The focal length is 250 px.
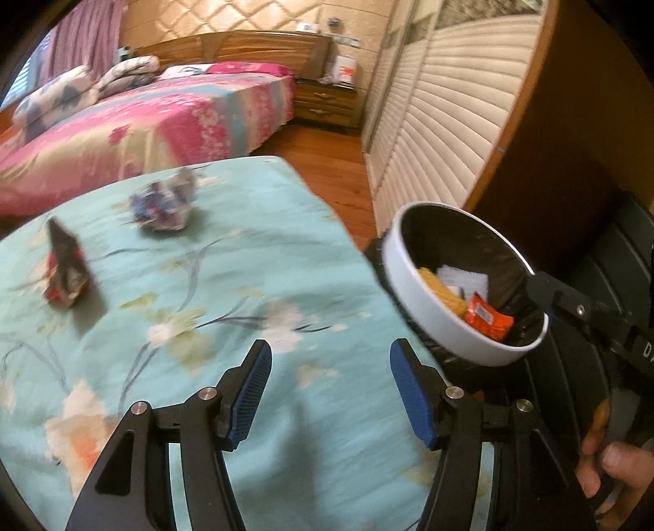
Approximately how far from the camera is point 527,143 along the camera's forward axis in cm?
26.8

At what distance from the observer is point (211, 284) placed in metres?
0.185

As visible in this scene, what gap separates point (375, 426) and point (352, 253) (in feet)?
0.494

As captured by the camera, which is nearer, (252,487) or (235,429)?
(235,429)

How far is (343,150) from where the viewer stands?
65.92 inches

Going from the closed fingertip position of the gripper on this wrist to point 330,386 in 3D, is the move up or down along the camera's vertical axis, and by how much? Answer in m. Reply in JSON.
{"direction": "down", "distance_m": 0.034}

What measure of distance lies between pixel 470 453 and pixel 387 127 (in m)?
1.525

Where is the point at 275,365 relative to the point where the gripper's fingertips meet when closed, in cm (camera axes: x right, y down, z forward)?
(-3.5, 2.1, 2.7)

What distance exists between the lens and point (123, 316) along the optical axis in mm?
146

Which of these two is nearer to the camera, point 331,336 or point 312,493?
point 312,493

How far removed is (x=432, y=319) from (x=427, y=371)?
9.5 cm

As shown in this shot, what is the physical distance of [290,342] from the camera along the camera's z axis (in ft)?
0.558

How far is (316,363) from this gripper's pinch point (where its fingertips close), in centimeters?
4.1

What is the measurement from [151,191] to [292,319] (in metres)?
0.170

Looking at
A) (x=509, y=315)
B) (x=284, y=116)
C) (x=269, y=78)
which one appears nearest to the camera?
(x=509, y=315)

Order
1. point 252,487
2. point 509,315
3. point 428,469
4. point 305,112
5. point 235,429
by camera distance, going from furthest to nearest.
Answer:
point 305,112 → point 509,315 → point 428,469 → point 252,487 → point 235,429

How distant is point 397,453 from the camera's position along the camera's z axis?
131 mm

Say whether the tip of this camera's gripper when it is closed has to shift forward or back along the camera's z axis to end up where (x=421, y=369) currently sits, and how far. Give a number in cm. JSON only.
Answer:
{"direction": "back", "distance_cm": 4.1}

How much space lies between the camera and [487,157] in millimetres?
366

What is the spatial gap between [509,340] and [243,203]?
337mm

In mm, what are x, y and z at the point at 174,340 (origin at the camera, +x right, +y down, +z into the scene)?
(-107, 42, 149)

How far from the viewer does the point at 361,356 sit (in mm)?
174

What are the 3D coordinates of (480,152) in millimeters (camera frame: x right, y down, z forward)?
(297, -250, 389)

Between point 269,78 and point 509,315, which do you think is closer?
point 509,315

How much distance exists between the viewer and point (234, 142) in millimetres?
830

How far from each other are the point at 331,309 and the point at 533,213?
0.457 metres

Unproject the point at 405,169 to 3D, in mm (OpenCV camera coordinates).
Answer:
(285, -415, 860)
